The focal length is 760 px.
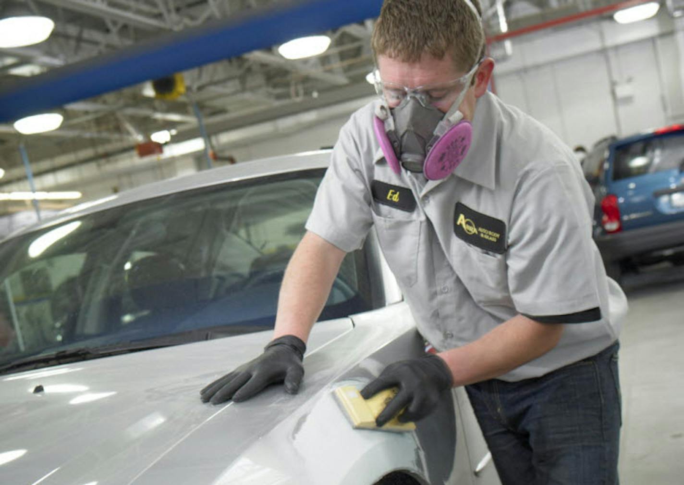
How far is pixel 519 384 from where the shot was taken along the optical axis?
5.56 ft

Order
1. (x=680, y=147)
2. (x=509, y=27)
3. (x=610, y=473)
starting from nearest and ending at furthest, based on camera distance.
(x=610, y=473) < (x=680, y=147) < (x=509, y=27)

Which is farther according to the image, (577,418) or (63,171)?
(63,171)

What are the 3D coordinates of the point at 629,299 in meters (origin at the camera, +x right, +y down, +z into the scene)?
(2.51, 0.50, 6.68)

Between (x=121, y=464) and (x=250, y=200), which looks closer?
(x=121, y=464)

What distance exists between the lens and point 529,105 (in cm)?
1605

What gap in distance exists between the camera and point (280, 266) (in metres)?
2.12

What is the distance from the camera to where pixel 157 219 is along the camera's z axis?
2.28 m

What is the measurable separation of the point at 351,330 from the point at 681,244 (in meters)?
5.08

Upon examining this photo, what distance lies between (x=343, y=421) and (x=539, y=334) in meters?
0.46

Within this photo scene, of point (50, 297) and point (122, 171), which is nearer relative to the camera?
point (50, 297)

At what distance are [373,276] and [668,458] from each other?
1.87m

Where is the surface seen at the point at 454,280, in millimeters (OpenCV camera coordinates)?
(244, 83, 1655)

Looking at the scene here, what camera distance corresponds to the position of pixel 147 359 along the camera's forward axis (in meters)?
1.79

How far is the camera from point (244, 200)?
2.27 meters

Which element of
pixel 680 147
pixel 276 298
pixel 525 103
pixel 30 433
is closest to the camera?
pixel 30 433

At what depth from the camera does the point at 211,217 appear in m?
2.25

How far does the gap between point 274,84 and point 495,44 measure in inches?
191

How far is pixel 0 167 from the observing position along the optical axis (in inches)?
669

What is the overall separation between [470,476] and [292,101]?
13952 millimetres

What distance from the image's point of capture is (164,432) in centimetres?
126

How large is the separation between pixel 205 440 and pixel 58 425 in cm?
37

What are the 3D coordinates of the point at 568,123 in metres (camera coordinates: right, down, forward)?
(4.71, -2.47, 15.89)
